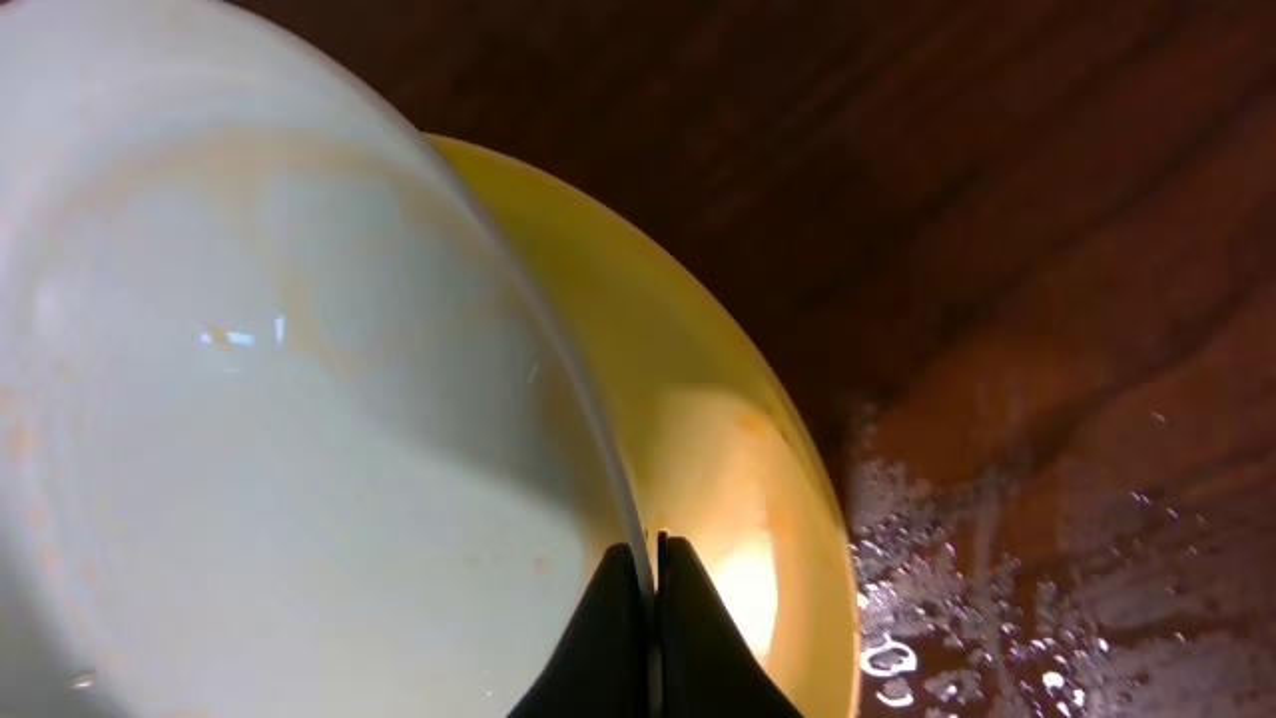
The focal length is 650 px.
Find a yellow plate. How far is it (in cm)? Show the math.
Location: (732, 489)
Opposite edges: (619, 438), (760, 359)
Apparent size = sqrt((760 - 619)**2 + (438 - 359)**2) = 162 px
Physical size ~ 3.1 cm
Depth = focal length * physical size / apparent size = 650 * 3.1 / 162 = 12.4 cm
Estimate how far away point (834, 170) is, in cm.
11.0
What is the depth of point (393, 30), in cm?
12.7
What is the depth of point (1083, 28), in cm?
9.6
